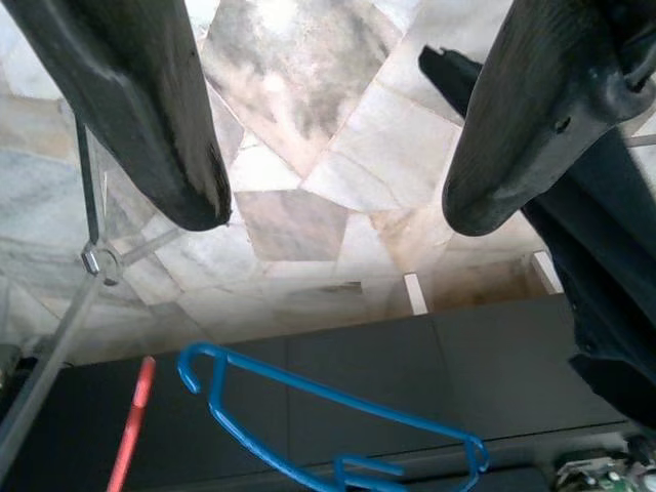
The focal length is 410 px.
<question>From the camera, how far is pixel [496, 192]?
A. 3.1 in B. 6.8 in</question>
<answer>A</answer>
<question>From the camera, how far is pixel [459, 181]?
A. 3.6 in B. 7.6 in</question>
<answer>A</answer>
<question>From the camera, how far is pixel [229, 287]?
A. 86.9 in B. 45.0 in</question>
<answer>B</answer>
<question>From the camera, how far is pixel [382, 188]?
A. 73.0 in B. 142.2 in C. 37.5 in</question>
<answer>C</answer>
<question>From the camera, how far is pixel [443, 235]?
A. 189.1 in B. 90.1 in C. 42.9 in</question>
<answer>C</answer>
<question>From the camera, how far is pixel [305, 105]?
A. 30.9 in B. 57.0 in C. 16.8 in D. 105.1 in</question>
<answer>A</answer>
